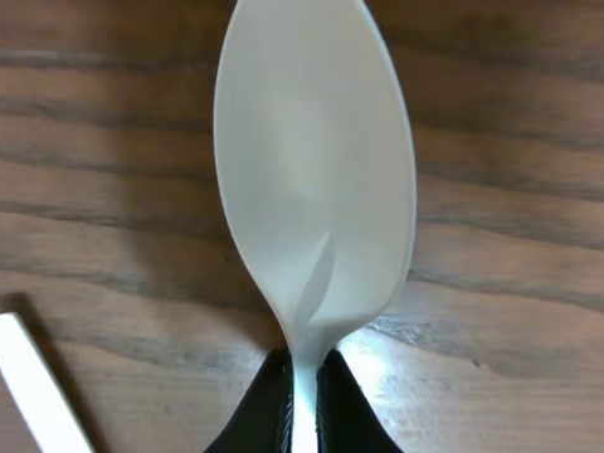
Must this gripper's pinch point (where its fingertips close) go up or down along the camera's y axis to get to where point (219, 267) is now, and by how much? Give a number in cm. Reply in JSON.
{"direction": "up", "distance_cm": 2.5}

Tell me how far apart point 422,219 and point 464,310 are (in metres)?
0.026

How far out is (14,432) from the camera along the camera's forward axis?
0.109m

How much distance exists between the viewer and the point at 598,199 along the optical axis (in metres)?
0.084

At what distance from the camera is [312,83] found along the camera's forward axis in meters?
0.069

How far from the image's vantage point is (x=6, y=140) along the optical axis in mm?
79

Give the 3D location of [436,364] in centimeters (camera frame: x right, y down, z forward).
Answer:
(3.3, 3.4, 10.0)

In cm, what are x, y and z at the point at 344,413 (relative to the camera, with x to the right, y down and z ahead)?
(0.7, 2.9, 6.3)

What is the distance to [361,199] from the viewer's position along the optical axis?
0.262ft

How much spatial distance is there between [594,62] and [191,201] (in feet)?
0.264

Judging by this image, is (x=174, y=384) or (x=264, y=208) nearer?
(x=264, y=208)

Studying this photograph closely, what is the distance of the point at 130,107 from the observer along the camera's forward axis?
0.252 feet

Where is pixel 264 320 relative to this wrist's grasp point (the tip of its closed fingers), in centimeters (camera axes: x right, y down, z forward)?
(-0.8, -1.2, 0.0)

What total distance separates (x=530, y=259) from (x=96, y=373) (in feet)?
0.349

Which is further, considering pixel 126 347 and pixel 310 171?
pixel 126 347

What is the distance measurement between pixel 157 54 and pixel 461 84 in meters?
0.056

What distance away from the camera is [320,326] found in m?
0.093

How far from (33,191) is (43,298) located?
2.6cm

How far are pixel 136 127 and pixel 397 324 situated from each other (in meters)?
0.071

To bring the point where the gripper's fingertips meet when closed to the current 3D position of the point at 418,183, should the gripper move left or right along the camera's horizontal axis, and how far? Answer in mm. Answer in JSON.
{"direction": "right", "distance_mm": 24}

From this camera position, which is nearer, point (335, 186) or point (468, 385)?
point (335, 186)

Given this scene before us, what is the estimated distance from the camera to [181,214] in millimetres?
85

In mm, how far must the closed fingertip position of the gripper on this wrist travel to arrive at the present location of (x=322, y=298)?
20

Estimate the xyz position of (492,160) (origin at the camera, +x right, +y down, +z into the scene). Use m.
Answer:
(0.038, -0.013, 0.081)

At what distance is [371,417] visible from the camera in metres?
0.063
